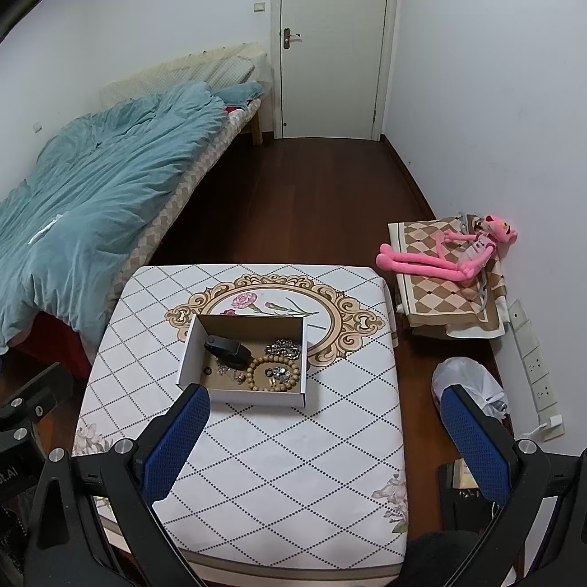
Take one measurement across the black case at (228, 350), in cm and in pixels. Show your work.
True span ≈ 7.7 cm
Endpoints: (209, 335), (248, 366)
Span in the image = √((248 − 209)² + (366 − 335)²) = 50 px
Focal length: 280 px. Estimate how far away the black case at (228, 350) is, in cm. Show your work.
Distance from the camera = focal length × true span / span in the image = 280 × 7.7 / 50 = 43.1 cm
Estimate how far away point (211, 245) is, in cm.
126.1
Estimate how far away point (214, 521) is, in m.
0.28
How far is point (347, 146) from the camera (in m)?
2.07
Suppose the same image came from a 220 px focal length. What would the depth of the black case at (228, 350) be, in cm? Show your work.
Distance from the camera = focal length × true span / span in the image = 220 × 7.7 / 50 = 33.9 cm
